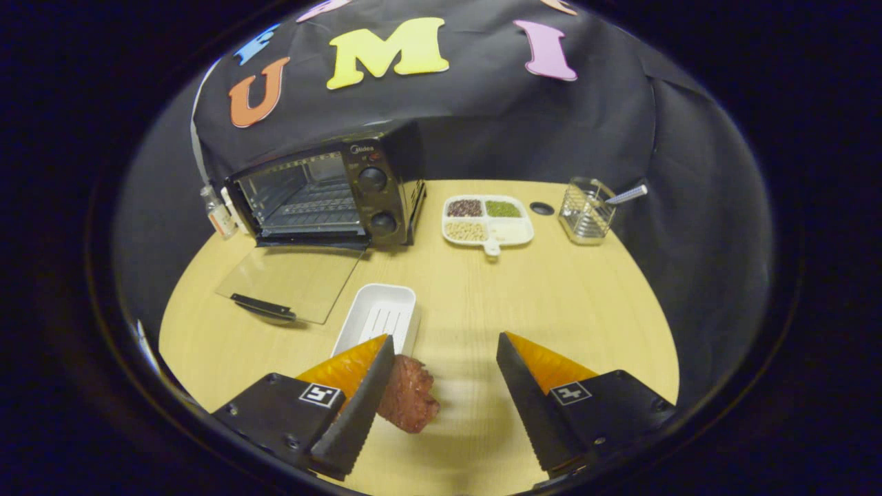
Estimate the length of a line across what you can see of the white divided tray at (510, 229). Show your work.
Real span ≈ 15.8 cm
Edge pixels: (442, 225), (531, 225)
Span in the image = 531 − 442 = 89 px
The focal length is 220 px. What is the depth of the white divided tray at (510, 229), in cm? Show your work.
Distance from the camera = focal length × real span ÷ span in the image = 220 × 15.8 ÷ 89 = 39.1 cm
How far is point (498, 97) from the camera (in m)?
0.449
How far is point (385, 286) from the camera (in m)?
0.242
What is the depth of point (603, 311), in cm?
24.0
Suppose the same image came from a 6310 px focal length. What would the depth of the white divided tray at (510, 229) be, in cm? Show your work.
Distance from the camera = focal length × real span ÷ span in the image = 6310 × 15.8 ÷ 89 = 1120.2 cm
